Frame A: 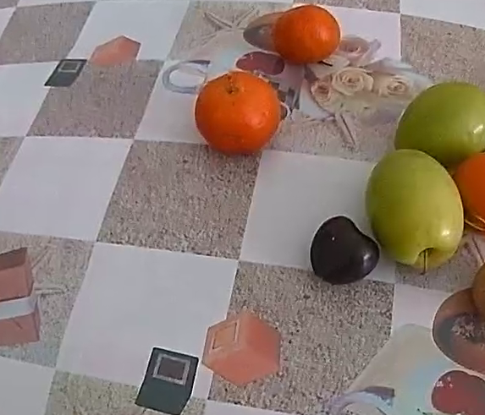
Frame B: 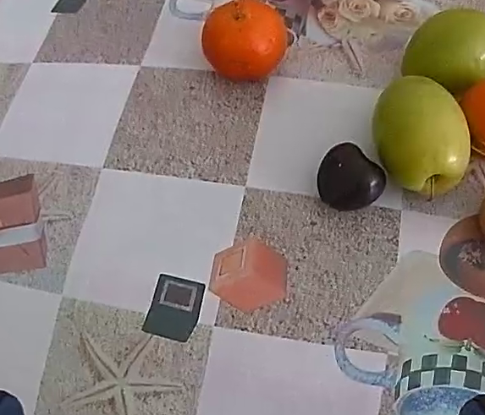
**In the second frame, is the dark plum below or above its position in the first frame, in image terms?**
Above

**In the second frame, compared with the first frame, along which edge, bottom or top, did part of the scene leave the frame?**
Top

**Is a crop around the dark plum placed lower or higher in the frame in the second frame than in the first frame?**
Higher

